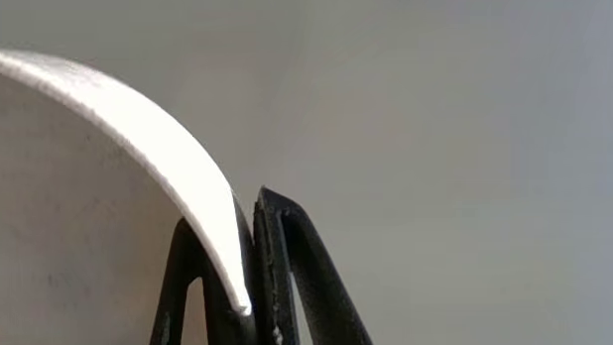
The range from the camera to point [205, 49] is 242 millimetres.
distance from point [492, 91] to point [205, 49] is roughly 101 millimetres
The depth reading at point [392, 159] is 252 millimetres.
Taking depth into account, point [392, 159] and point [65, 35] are 134 millimetres apart.
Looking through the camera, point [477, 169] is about 250 millimetres away.
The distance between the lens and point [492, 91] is 236 millimetres.
